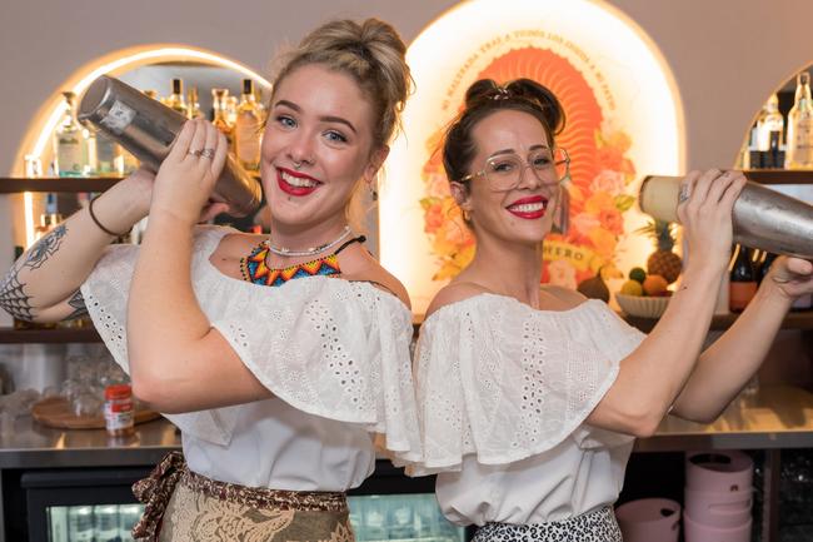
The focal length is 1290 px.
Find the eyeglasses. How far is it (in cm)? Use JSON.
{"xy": [515, 169], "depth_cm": 192.0}
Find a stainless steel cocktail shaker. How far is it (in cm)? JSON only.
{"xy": [158, 137], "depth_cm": 173.2}
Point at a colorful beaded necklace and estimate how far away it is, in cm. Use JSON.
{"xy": [293, 272], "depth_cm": 183.0}
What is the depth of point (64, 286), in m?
1.84
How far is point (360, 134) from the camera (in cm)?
180.8
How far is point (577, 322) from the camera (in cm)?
195.2
